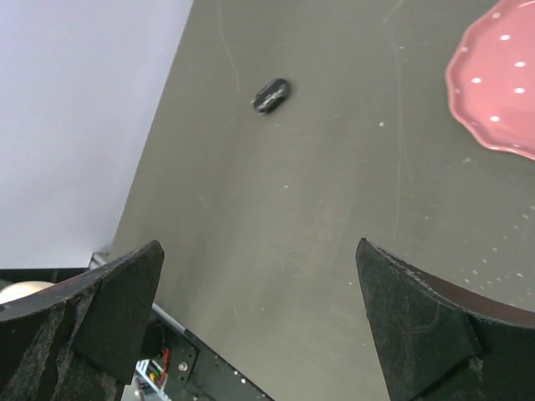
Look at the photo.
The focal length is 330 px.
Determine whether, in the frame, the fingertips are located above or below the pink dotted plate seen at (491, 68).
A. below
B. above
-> A
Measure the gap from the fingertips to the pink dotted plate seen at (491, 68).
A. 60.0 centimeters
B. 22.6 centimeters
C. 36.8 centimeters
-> C
